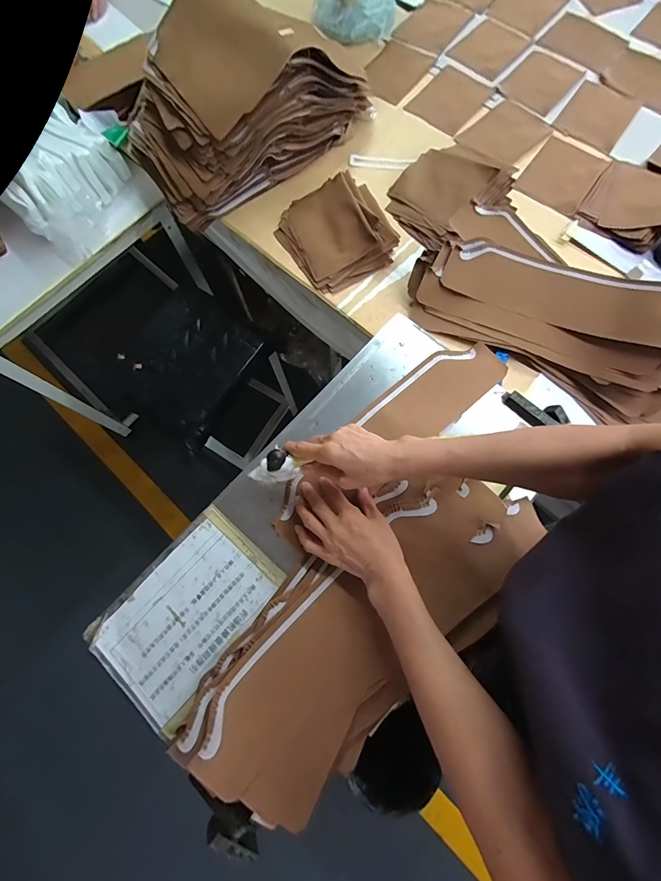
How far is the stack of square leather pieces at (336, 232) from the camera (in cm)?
74.1
